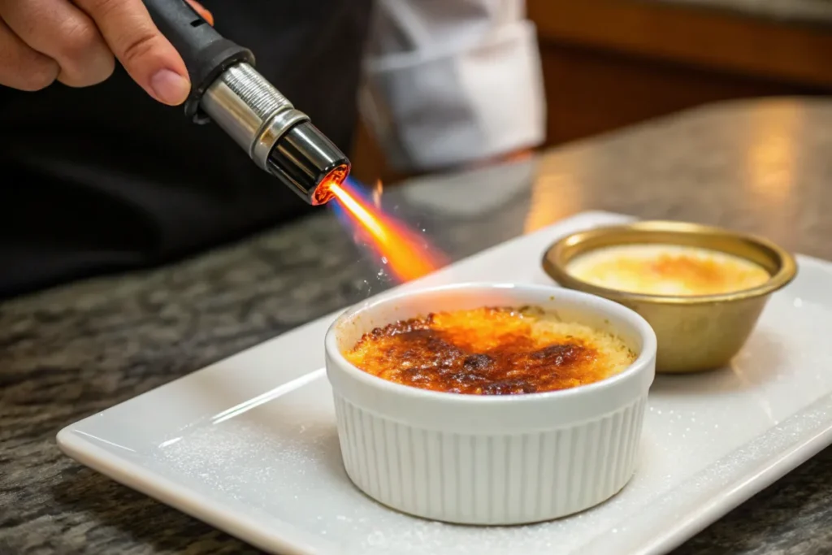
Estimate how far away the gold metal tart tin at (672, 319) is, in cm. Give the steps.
Opposite edges: (541, 267), (798, 267)
Real span ≈ 8.1 cm
Span in pixels = 798 − 541 = 257 px
Focal length ≈ 1980 px
Depth = focal length × real span / span in pixels = 1980 × 8.1 / 257 = 62.4 cm
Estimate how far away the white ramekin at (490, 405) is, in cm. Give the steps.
Opposite edges: (326, 374), (655, 374)
Real span ≈ 9.1 cm
Span in pixels = 655 − 326 = 329 px
Depth = focal length × real span / span in pixels = 1980 × 9.1 / 329 = 54.8 cm
